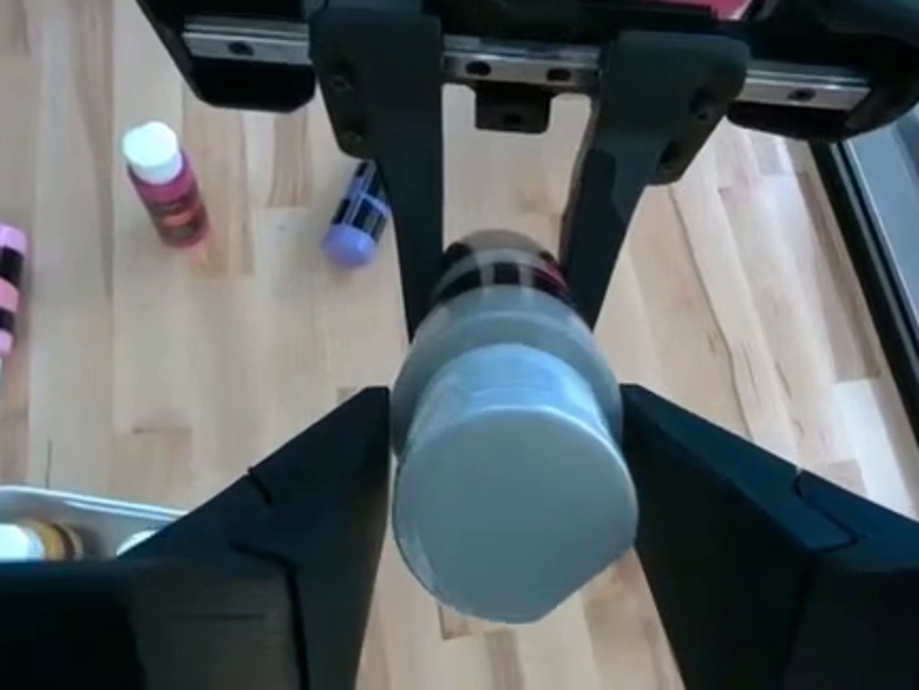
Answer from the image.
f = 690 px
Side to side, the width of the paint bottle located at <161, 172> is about 0.032 m.
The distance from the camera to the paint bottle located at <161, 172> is 0.368 m.
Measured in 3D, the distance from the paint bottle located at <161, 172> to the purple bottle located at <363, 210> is 0.124 m.
